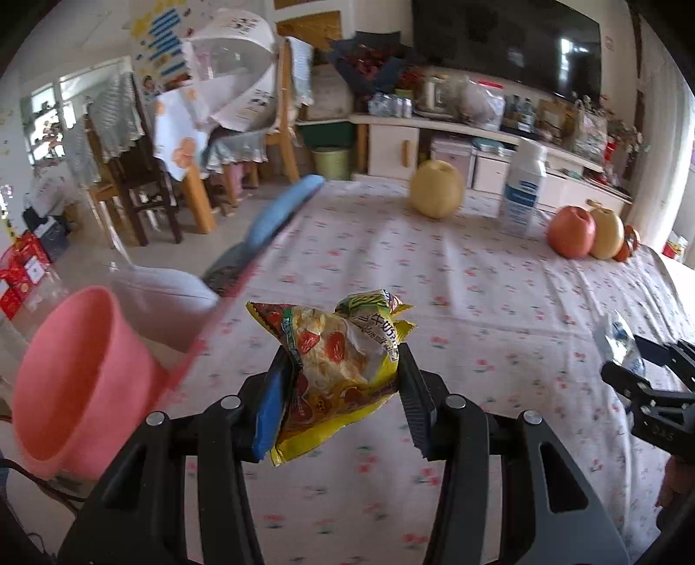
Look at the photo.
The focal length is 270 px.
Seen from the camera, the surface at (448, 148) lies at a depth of 1081 mm.
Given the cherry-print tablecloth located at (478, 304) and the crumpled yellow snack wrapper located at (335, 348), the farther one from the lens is the cherry-print tablecloth.
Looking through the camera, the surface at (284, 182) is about 1615 mm away.
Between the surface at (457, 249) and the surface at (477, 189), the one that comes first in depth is the surface at (457, 249).
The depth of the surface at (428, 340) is 204 mm.
